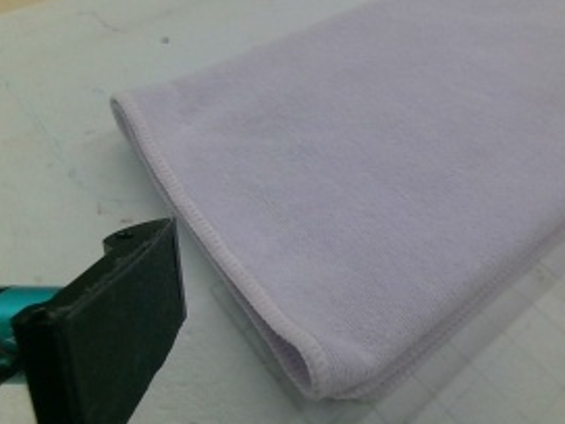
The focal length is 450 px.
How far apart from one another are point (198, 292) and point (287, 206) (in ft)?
0.168

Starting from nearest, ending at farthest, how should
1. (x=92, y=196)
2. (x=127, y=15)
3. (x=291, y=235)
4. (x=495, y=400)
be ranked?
(x=495, y=400) < (x=291, y=235) < (x=92, y=196) < (x=127, y=15)

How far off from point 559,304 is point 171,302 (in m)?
0.160

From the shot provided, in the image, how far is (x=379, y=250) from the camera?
0.600 ft

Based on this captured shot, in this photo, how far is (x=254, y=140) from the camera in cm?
22.2

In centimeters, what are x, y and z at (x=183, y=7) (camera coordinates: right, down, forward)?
(-6.8, -14.3, 32.7)

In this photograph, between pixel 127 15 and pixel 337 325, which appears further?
pixel 127 15

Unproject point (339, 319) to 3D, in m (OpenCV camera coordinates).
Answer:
(0.021, 0.039, 0.163)

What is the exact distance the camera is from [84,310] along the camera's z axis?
0.068 meters

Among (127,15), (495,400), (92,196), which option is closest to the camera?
(495,400)

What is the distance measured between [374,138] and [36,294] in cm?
17.7

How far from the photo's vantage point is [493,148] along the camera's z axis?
0.709ft

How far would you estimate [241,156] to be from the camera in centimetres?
21.6

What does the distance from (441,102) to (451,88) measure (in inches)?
0.60

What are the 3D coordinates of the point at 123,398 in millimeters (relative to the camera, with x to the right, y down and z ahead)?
(-26, 30, 77)

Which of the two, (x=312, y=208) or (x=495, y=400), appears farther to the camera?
(x=312, y=208)

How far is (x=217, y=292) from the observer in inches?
7.39

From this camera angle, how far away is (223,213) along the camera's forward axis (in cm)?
19.6

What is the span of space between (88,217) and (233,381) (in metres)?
0.103

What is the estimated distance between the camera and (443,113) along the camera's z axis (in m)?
0.234

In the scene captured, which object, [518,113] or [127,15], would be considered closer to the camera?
[518,113]

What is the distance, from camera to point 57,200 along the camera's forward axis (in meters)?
0.222

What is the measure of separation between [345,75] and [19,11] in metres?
0.233
